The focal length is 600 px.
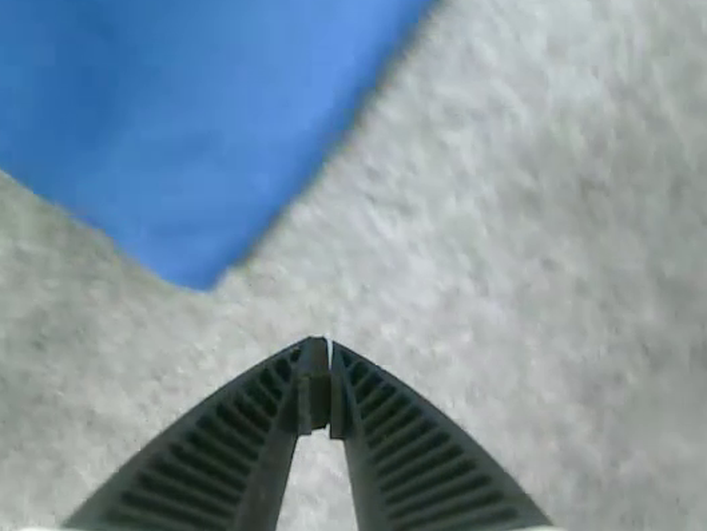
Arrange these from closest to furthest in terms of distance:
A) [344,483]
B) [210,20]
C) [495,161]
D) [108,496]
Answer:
[108,496]
[210,20]
[495,161]
[344,483]

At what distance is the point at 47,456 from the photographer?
24.6cm

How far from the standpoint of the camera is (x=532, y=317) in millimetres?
233

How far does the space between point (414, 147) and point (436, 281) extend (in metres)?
0.051

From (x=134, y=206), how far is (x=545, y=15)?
0.512 ft

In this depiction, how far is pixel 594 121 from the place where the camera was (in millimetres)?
214

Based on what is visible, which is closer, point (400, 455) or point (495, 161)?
point (400, 455)

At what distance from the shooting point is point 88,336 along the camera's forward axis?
0.762 feet

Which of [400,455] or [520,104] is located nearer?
[400,455]

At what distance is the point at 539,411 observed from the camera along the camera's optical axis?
0.244 meters

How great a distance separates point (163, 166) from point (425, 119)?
0.303 ft

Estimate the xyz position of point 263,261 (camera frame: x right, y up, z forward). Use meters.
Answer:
(-0.033, 0.002, 0.226)

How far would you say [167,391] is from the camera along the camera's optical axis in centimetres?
23.9

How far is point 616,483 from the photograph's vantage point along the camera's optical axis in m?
0.253

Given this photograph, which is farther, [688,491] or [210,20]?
[688,491]

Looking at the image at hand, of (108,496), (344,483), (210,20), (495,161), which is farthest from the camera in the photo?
(344,483)

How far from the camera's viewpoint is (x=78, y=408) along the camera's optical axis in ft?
0.788

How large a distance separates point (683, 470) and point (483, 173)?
0.503ft

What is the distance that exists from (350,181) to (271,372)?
4.45 inches

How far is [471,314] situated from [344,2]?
0.397 ft

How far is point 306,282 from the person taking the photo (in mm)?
228

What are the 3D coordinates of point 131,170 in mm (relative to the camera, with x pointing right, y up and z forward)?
(-76, 32, 207)

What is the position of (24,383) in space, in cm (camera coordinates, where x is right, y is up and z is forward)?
(-12.7, -4.5, 23.7)
